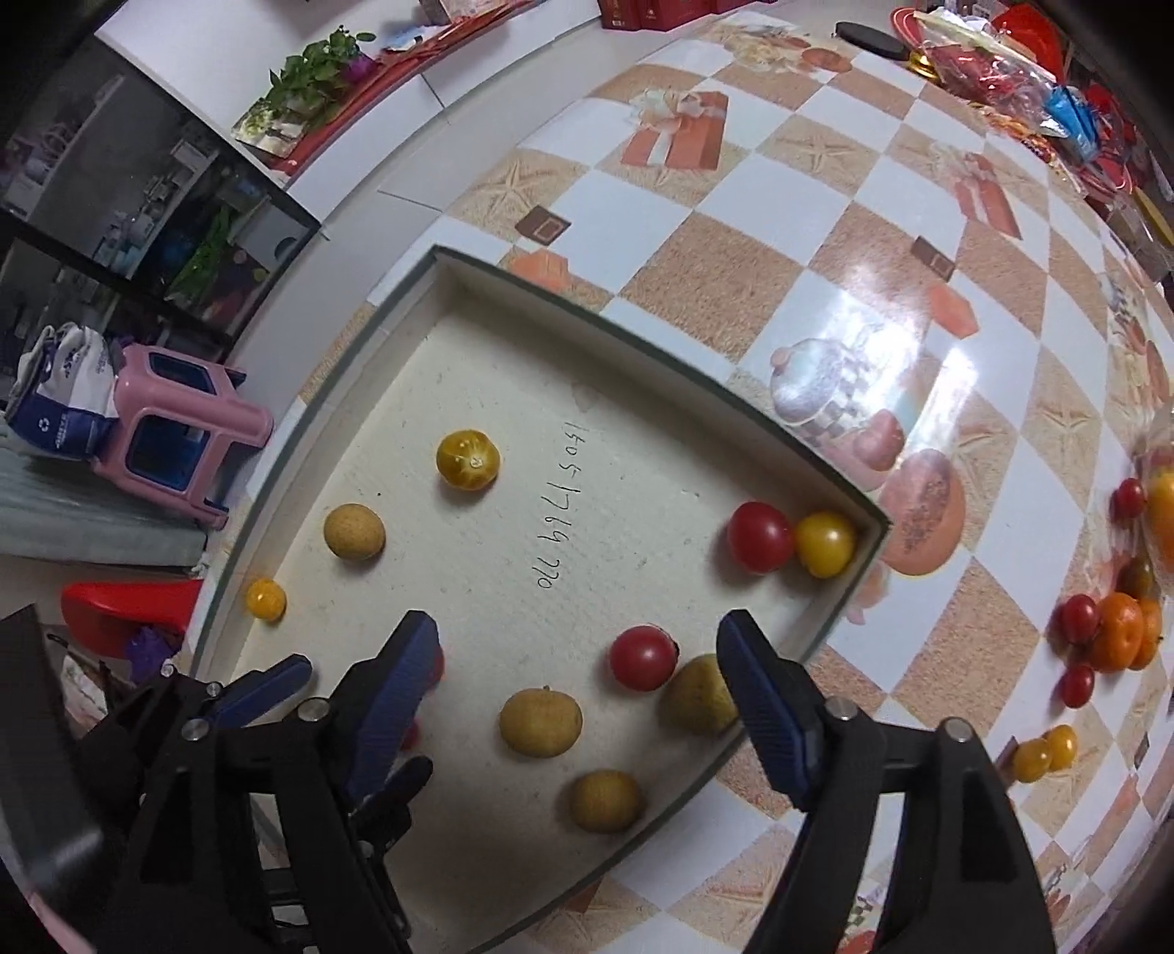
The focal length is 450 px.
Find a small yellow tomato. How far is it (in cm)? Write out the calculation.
Location: (467, 455)
Edge pixels: (445, 437), (490, 482)
Size in pixels = √((490 − 445)² + (482 − 437)²) = 64 px
True size ≈ 2.4 cm
Depth = focal length × true size ÷ size in pixels = 450 × 2.4 ÷ 64 = 16.9 cm
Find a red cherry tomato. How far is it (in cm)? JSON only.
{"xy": [760, 538], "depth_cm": 13.4}
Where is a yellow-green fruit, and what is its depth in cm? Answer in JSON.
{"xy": [540, 723], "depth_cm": 13.4}
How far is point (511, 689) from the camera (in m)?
0.162
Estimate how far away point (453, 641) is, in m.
0.170
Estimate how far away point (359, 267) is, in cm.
102.3
